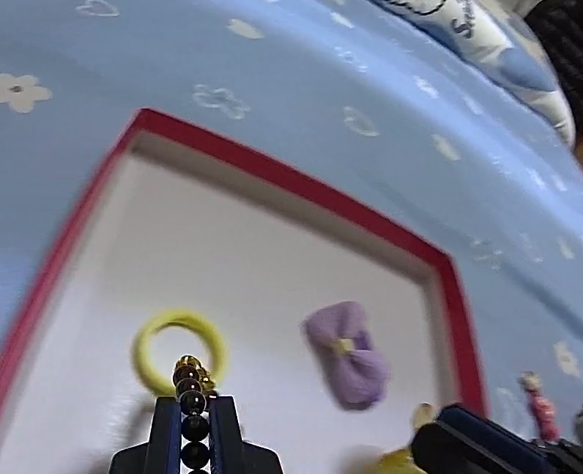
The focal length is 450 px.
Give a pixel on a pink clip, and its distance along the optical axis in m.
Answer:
(541, 407), 0.276 m

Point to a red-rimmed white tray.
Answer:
(71, 264)

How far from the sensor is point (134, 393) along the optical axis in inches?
5.70

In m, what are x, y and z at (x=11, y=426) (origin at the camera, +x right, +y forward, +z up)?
(-0.087, 0.114, -0.059)

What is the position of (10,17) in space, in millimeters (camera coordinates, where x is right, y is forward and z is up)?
(-193, 260, 172)

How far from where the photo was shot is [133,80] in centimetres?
27.0

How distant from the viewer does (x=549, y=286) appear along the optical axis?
41.3cm

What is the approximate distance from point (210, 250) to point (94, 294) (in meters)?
0.06

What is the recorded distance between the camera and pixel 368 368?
196 millimetres

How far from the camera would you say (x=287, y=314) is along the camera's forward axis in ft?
0.68

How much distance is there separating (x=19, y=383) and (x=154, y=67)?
0.24 meters

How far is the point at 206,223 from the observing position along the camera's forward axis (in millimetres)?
217

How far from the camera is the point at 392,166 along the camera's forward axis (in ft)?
1.19

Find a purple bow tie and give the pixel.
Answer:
(349, 363)

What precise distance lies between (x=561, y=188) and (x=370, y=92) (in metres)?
0.49

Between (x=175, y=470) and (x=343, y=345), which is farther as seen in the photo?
(x=343, y=345)

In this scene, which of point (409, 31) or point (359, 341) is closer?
point (359, 341)

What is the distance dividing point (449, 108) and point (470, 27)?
470mm

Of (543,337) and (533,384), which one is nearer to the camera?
(533,384)

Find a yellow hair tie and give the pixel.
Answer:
[181,346]

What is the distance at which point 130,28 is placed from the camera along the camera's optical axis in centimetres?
31.4

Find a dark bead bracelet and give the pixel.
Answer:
[193, 431]
